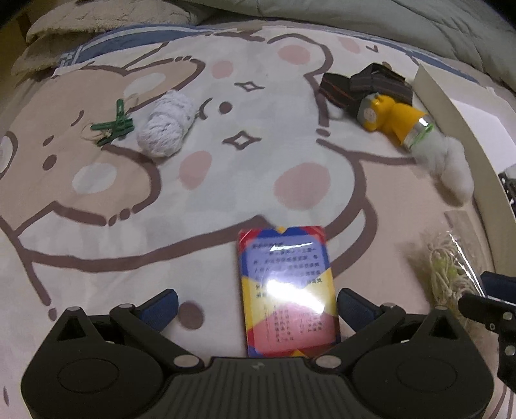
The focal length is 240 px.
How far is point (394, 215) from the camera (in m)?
0.18
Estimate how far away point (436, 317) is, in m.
0.07
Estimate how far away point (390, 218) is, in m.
0.18
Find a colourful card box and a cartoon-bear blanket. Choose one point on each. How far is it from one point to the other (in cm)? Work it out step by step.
Colourful card box: at (287, 290), depth ≈ 14.2 cm
Cartoon-bear blanket: at (106, 180), depth ≈ 20.0 cm
Difference in the image plane ≈ 18.8 cm
Depth difference = 20.0 - 14.2 = 5.8 cm
Total distance = sqrt(difference in the image plane^2 + depth difference^2) = sqrt(18.8^2 + 5.8^2) = 19.7 cm
